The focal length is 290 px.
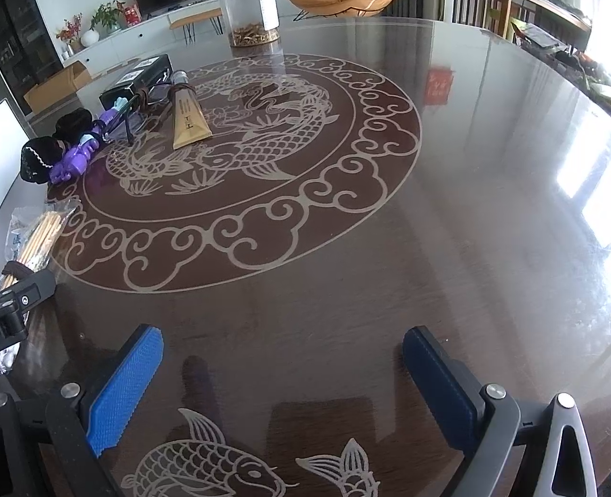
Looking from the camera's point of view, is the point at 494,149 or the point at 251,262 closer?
the point at 251,262

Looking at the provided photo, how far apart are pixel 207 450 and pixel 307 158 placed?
18.2 centimetres

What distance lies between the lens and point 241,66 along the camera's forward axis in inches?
12.37

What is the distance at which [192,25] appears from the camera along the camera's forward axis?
75.79 inches

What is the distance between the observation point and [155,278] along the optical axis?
0.15 metres

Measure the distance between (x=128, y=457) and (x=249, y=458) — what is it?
61mm

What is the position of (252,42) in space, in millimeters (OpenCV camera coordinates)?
(-74, -315, 365)

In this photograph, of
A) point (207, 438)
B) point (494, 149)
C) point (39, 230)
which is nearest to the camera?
point (207, 438)

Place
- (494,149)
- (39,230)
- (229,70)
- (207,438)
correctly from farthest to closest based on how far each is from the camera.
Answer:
(229,70)
(494,149)
(39,230)
(207,438)

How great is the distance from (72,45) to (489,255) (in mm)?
3553

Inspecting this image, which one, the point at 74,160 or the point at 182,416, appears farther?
the point at 74,160

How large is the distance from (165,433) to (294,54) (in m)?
0.41

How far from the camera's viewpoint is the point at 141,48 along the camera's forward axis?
1.98 metres

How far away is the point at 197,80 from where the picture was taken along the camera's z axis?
305mm

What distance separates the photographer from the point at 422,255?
0.15 meters

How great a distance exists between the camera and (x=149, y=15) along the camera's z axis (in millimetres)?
1848

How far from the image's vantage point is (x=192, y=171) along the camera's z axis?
0.649 feet

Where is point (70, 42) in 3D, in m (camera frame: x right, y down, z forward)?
(-2.321, -2.114, 1.672)

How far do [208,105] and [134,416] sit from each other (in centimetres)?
27.3

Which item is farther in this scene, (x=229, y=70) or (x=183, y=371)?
(x=229, y=70)

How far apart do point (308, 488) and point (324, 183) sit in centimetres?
16.5

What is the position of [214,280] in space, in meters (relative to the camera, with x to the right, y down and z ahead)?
(-0.047, 0.017, 0.146)

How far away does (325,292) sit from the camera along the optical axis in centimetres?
14.0
